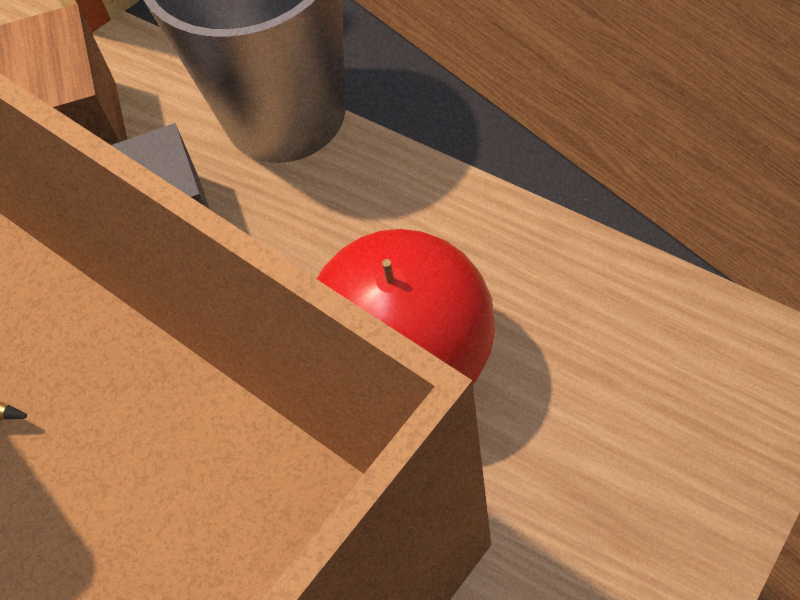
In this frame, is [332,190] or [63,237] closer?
[63,237]

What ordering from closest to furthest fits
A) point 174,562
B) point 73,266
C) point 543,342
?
1. point 174,562
2. point 543,342
3. point 73,266

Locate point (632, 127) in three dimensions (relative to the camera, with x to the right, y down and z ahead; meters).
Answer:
(0.257, -0.191, 1.319)

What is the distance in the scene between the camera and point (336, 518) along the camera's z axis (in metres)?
0.252

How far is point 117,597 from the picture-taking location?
37.0 centimetres

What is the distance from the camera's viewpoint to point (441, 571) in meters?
0.333

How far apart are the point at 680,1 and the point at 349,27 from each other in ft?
3.325

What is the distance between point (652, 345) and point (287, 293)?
15.8 centimetres

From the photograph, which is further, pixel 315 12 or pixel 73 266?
pixel 73 266

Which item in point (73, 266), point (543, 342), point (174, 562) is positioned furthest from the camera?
point (73, 266)

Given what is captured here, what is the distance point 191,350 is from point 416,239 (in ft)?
0.313

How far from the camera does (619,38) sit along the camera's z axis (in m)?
1.381

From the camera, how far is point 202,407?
398 mm

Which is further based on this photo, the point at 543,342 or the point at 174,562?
the point at 543,342

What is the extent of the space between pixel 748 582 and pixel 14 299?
0.873ft

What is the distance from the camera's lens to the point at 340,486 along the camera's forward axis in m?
0.380

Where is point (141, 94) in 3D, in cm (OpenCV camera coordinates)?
(-10.2, -8.1, 47.1)

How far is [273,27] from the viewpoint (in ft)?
1.221

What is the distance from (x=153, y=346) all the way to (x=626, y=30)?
1.086 meters

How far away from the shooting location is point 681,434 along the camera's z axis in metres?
0.380

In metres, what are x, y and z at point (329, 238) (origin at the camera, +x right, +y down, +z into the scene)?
(-0.025, -0.022, 0.429)

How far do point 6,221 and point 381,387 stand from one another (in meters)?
0.214

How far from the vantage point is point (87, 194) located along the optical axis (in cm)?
33.7
